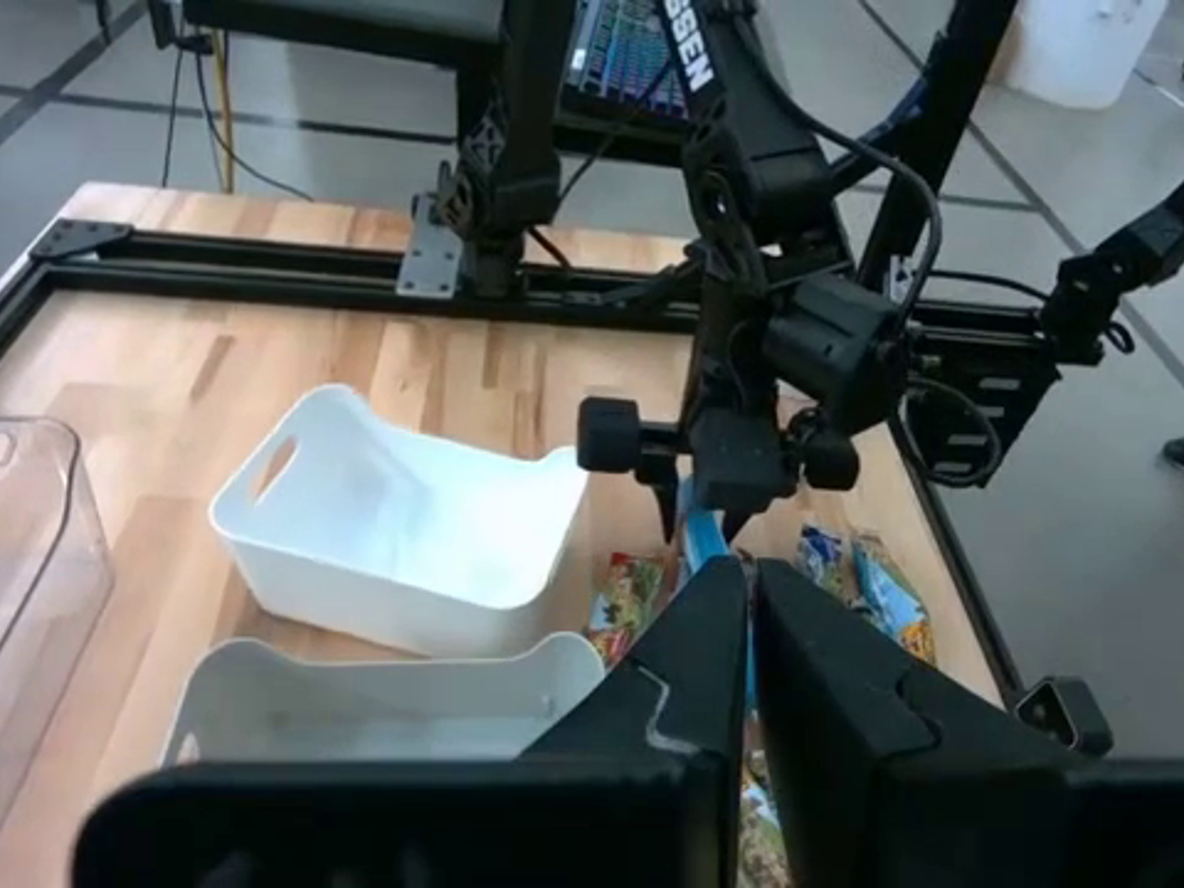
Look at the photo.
What's the end-to-end length of the white bin at [398, 534]?
[1] 12.3 inches
[2] 3.2 inches
[3] 5.0 inches
[4] 7.8 inches
-> 4
Before I do anything, I need to know how wide the white bin at [398, 534] is.
[1] 2.4 inches
[2] 5.2 inches
[3] 0.5 inches
[4] 1.1 inches
-> 2
